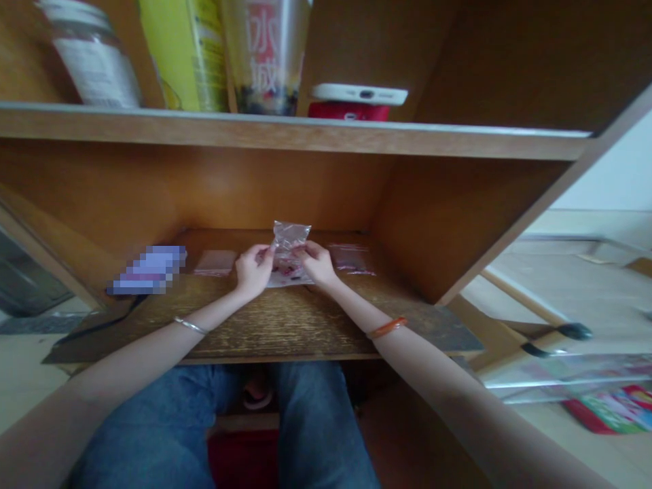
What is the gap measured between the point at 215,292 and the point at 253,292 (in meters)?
0.10

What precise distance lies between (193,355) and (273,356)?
0.11m

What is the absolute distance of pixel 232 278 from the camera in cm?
40.9

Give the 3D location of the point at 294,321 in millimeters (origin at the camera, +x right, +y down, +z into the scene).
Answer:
(-52, 165, 344)

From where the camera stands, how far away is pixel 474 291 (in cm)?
61.7

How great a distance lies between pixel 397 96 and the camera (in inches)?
7.67

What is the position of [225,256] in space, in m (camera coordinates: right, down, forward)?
(-0.237, 0.039, 0.479)

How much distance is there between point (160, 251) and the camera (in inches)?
15.05

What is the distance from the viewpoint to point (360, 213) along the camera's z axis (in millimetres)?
648

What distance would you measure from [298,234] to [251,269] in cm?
12.3

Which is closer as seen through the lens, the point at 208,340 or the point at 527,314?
the point at 208,340

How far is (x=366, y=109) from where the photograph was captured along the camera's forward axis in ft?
0.78

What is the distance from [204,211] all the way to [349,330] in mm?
551

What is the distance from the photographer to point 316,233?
2.104ft

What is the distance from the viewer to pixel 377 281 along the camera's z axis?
479 mm

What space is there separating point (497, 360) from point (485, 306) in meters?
0.20

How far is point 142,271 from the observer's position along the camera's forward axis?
1.146 ft

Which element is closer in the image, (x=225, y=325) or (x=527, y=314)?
(x=225, y=325)

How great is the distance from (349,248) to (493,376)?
1.904 ft

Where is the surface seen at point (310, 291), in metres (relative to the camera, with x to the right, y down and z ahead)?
(-0.032, 0.121, 0.415)
